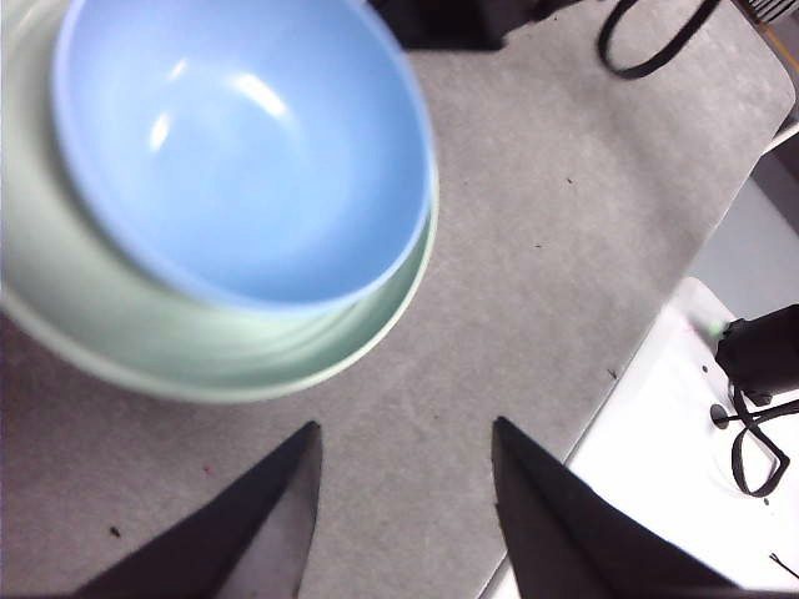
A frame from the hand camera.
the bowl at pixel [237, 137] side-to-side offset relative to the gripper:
82 mm to the left
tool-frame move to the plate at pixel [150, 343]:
105 mm to the left, 26 mm down, 104 mm forward
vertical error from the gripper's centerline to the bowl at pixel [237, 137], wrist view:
49 mm up
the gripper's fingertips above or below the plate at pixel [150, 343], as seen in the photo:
below
